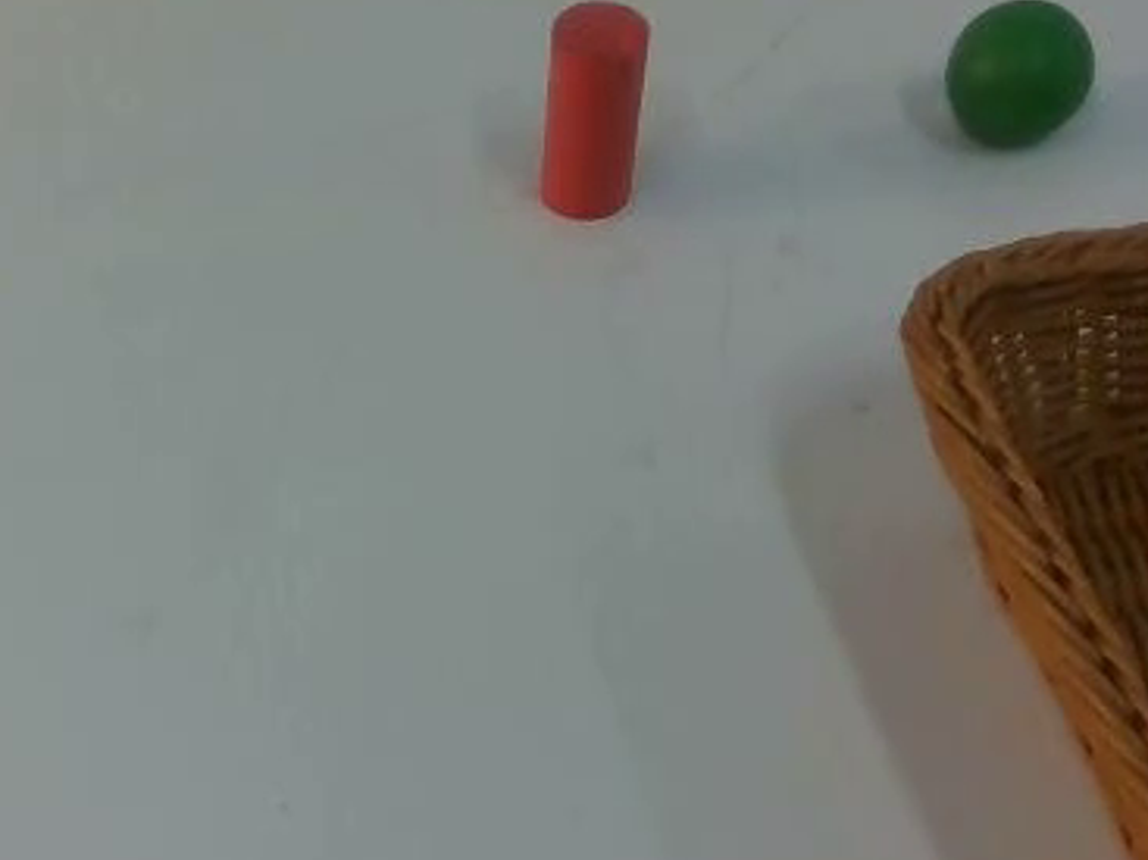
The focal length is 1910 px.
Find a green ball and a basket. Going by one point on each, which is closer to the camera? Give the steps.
Green ball: pixel (1018, 70), depth ≈ 60.8 cm
Basket: pixel (1115, 383), depth ≈ 52.1 cm
Comparison: 52.1 < 60.8
Closer to the camera: basket
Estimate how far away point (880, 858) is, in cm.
46.1
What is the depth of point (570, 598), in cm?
51.9
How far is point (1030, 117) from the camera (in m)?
0.616
